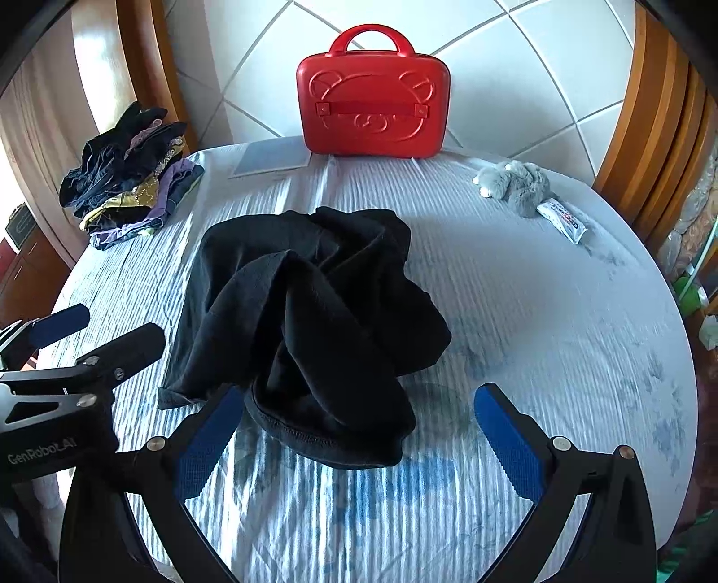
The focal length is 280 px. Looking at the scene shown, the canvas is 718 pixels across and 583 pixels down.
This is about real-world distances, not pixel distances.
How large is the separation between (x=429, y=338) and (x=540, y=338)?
19.2 centimetres

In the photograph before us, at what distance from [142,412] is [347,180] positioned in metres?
0.52

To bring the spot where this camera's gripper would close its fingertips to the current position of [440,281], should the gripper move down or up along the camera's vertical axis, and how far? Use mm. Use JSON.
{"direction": "up", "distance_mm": 60}

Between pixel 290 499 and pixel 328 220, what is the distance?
0.28 meters

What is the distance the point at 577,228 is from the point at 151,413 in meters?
0.74

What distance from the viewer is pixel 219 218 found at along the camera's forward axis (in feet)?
1.47

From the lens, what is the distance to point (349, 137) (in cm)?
50.9

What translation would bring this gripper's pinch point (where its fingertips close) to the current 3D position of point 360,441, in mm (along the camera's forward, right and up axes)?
(71, 3, -78)

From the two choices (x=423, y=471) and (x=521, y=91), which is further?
(x=521, y=91)

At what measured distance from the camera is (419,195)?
46.9cm

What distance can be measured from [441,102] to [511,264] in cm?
33.4

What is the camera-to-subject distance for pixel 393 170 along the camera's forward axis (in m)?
0.53

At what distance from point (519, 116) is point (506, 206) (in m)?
0.51

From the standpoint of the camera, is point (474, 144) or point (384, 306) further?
point (474, 144)

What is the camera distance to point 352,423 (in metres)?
0.20

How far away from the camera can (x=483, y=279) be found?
0.35 meters

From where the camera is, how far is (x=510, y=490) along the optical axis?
19.8 cm

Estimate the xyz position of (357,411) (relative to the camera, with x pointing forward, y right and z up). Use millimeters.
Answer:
(201, 2, -87)

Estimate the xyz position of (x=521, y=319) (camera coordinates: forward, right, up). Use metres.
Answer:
(0.314, 0.217, -0.025)

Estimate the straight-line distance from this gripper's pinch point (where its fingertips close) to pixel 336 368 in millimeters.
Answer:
72

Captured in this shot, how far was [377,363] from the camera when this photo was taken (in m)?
0.21

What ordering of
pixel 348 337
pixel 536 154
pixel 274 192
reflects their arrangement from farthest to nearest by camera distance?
1. pixel 536 154
2. pixel 274 192
3. pixel 348 337

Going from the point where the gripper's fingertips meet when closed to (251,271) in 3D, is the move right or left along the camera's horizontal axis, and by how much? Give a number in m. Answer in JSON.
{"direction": "left", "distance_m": 0.080}

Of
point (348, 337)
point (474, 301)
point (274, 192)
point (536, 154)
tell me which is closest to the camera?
point (348, 337)

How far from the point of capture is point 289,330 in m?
0.20

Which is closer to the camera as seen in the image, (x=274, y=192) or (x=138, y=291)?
(x=138, y=291)

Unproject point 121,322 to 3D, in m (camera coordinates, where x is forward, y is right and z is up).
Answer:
(0.321, -0.373, -0.036)
